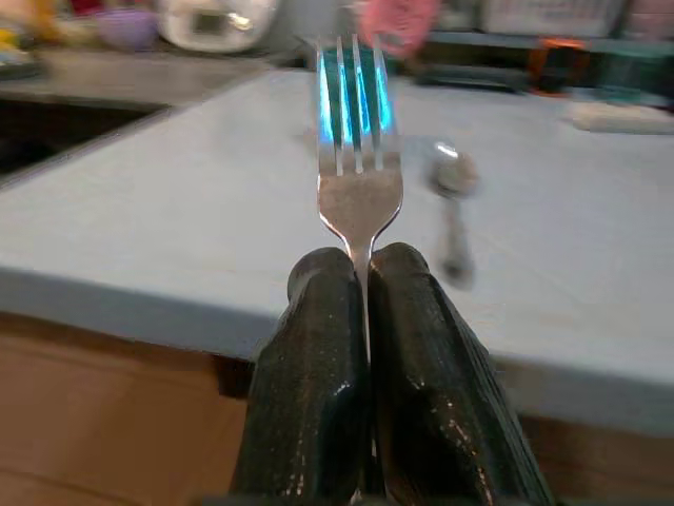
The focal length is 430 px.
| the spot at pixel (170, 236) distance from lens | 0.306 m |
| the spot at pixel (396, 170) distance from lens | 0.119 m |
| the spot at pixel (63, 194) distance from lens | 0.359 m |
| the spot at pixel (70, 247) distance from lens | 0.288 m |
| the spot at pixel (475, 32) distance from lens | 0.839 m |
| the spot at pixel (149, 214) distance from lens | 0.334 m |
